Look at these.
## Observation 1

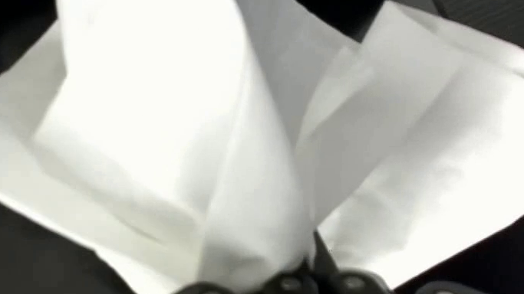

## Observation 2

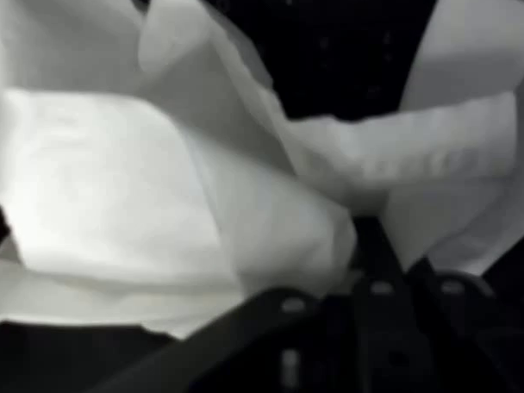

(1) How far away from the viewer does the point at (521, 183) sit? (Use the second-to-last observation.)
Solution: 18.6 cm
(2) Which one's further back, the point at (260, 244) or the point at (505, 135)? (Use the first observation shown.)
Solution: The point at (505, 135)
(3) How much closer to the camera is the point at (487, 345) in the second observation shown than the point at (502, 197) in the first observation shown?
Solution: 8.5 cm
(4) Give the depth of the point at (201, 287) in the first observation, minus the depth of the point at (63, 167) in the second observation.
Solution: -3.8 cm
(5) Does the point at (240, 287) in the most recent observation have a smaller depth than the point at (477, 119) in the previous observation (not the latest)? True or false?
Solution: True
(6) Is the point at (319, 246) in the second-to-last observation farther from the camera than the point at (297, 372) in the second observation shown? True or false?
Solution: True
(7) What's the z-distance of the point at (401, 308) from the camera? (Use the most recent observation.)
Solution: 12.0 cm
